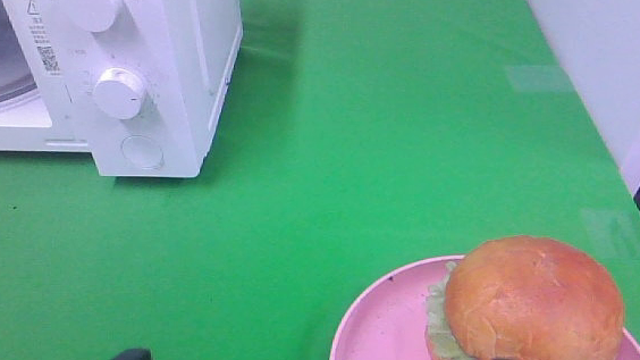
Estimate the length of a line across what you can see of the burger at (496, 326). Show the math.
Actual size ≈ 11.1 cm
Edge pixels: (427, 335), (624, 312)
Size in pixels = √((624 − 427)² + (335 − 312)²) = 198 px
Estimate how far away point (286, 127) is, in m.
0.589
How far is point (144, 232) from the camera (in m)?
0.489
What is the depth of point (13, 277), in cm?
45.7
